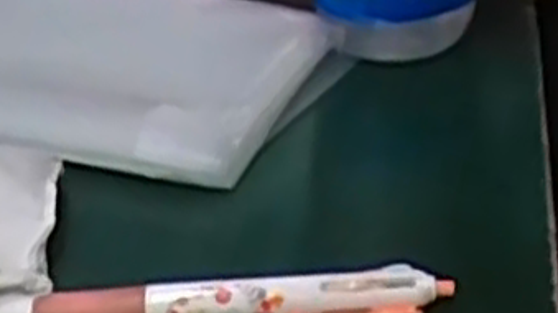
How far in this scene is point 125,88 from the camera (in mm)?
424

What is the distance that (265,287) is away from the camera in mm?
348

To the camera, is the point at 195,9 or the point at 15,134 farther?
the point at 195,9

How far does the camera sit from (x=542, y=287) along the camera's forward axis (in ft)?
1.225

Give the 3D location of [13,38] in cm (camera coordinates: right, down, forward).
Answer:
(-10.8, -4.8, 46.7)

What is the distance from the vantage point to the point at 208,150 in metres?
0.421

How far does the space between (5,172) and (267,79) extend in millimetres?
130

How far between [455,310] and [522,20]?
0.245 meters

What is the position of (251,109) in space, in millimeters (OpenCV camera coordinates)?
(-11, -19, 458)

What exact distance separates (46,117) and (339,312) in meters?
0.142

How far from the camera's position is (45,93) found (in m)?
0.427

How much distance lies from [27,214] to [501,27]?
253 mm

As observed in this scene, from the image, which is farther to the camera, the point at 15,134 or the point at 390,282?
the point at 15,134

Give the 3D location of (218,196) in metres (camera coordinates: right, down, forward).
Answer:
(-0.022, 0.015, 0.421)

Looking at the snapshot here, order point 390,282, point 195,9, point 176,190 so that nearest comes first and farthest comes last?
1. point 390,282
2. point 176,190
3. point 195,9

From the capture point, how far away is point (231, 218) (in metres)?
0.424

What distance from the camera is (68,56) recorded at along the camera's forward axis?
449mm

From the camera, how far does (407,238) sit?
0.419m

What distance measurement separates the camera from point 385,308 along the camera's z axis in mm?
350

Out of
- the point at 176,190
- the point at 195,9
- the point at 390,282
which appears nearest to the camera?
the point at 390,282

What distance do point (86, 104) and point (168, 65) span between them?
0.141ft

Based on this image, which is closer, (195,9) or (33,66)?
(33,66)

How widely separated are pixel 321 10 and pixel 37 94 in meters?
0.147
